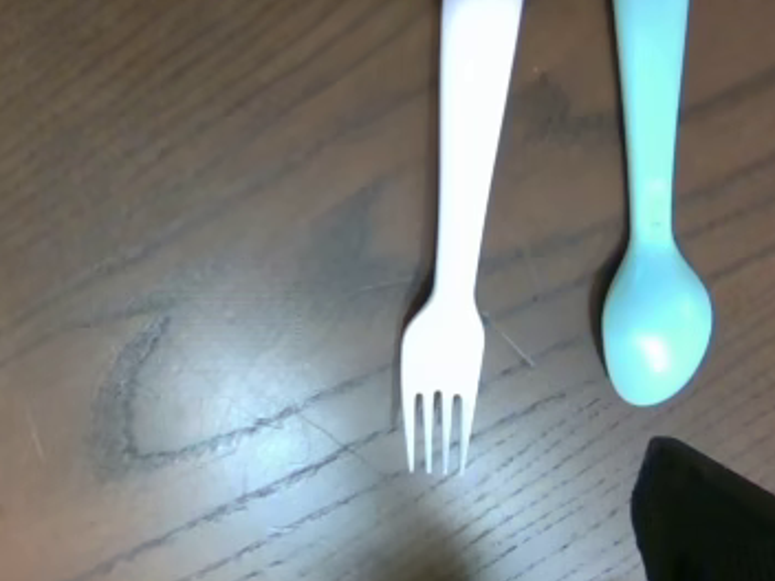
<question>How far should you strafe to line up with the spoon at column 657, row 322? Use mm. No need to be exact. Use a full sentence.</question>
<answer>To line the gripper up with the spoon at column 657, row 322, it needs to move 107 mm right.</answer>
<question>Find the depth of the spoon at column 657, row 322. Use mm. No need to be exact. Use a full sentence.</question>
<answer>Measured from the camera, the spoon at column 657, row 322 is 211 mm away.</answer>
